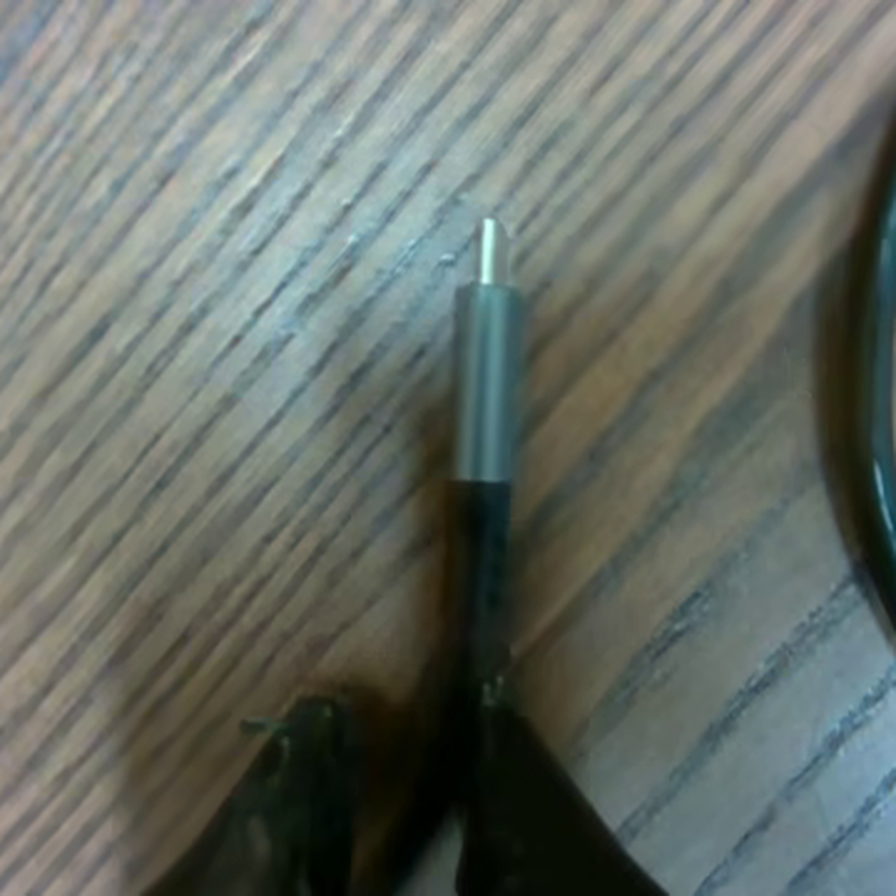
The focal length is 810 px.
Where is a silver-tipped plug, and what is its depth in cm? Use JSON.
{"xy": [489, 324], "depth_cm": 9.3}
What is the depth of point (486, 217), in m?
0.094
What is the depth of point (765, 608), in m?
0.094
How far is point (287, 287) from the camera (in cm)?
9.7
